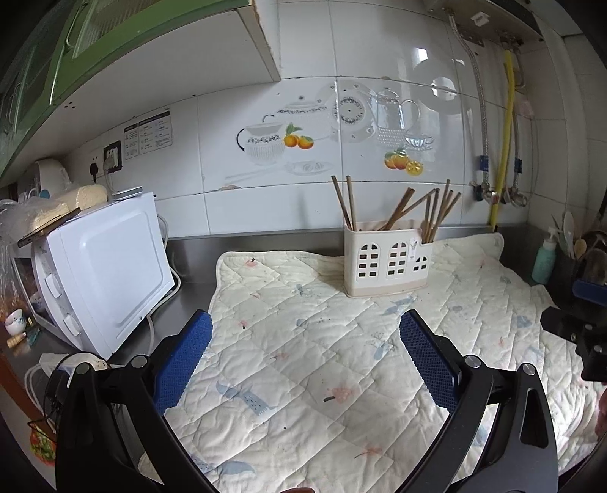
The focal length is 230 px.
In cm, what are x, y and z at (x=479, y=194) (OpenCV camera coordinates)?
(46.3, -13.6, 48.9)

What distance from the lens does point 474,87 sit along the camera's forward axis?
1.297ft

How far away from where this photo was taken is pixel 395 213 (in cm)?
40.3

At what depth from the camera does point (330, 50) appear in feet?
1.296

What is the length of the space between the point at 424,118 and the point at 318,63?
28.0cm

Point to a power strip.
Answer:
(76,364)

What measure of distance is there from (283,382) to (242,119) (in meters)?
0.515

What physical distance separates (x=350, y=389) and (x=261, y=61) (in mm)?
527

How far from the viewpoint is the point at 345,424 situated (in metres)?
0.209

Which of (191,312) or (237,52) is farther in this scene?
(191,312)

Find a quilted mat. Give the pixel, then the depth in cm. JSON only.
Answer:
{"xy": [342, 360], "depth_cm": 30.8}

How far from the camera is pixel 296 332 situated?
1.234 feet

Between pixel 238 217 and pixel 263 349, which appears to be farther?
pixel 238 217

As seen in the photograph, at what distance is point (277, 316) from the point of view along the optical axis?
0.418m

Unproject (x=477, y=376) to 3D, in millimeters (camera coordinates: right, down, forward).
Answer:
(57, 44, 53)

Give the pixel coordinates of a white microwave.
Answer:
(103,273)

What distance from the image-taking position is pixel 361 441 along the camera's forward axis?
0.184 metres

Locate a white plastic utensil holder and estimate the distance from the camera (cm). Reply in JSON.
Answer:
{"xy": [387, 260], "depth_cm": 43.7}

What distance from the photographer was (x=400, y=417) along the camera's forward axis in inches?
8.09

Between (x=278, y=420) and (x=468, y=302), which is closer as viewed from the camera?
(x=278, y=420)

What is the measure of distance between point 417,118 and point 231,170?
0.455 m
